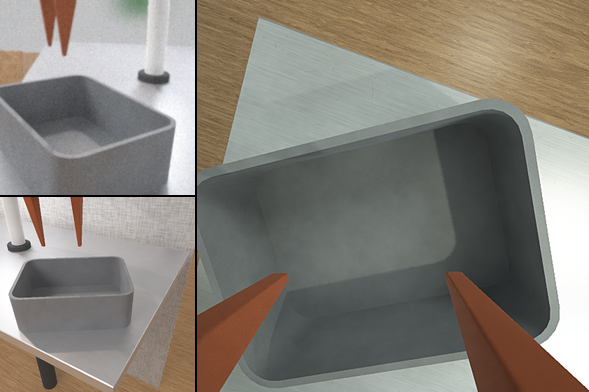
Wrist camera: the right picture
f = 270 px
The depth of the bin at <381, 242> is 28.9 centimeters.
The z-distance from the camera to the spot at pixel <234, 55> is 115.7 centimeters.
Measured from the camera, the spot at pixel <474, 2> is 106.3 centimeters away.
